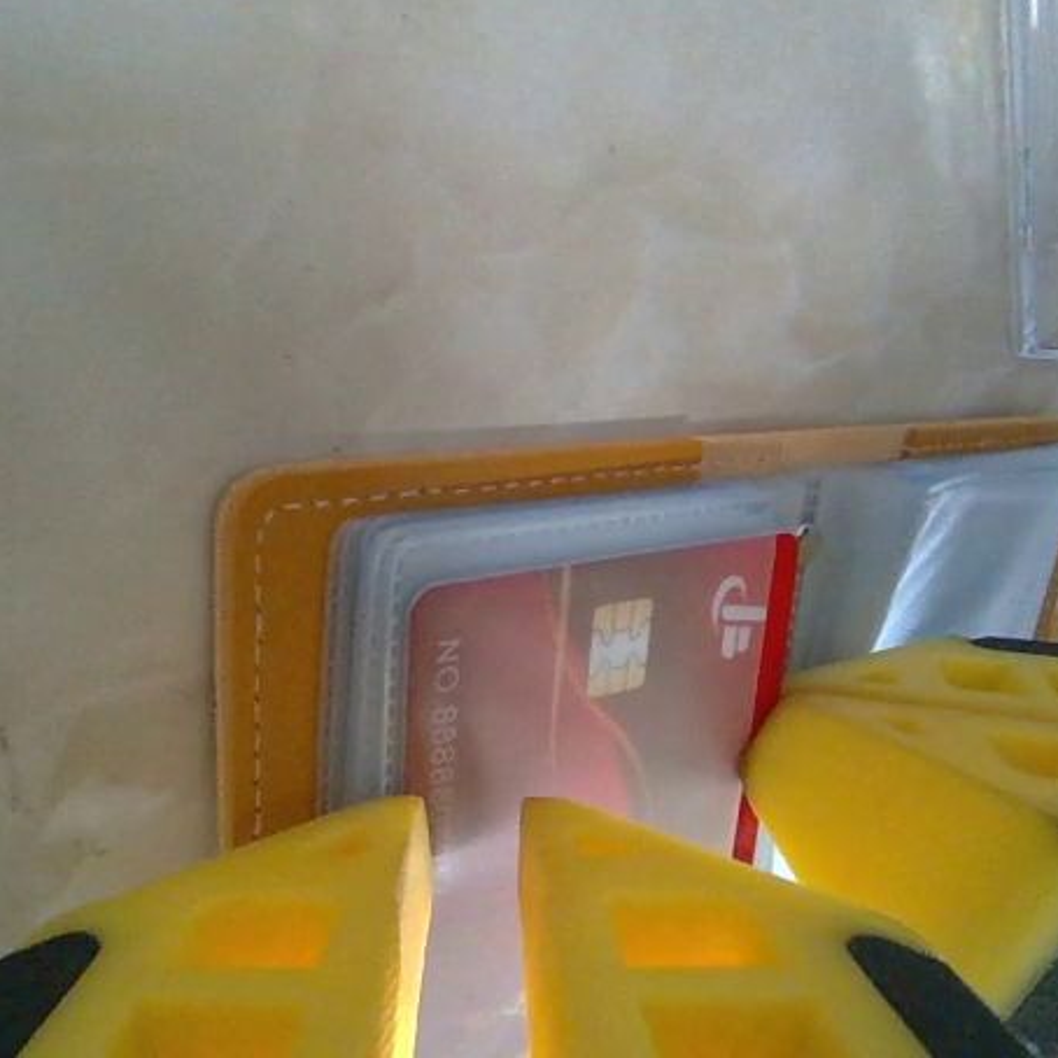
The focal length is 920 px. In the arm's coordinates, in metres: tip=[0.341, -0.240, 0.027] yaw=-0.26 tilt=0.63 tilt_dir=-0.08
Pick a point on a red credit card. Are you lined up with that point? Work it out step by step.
Red credit card: pixel (595, 686)
Spot straight below the gripper: (448, 820)
Offset right in the image: about 0.019 m
Offset up in the image: about 0.010 m
Image right, in the arm's axes = (cos(yaw), sin(yaw)) = (cos(-0.26), sin(-0.26)) = (0.966, -0.257)
Image up, in the arm's axes = (-sin(yaw), cos(yaw)) = (0.257, 0.966)
Move = offset right * image right + offset up * image up = 0.019 * (0.966, -0.257) + 0.010 * (0.257, 0.966) = (0.021, 0.005) m
Target = tip + move = (0.341, -0.240) + (0.021, 0.005) = (0.362, -0.235) m
Length of the move = sqrt(0.021^2 + 0.005^2) = 0.022 m
Lined up (within 0.02 m)? 0.022 >= 0.02, so no
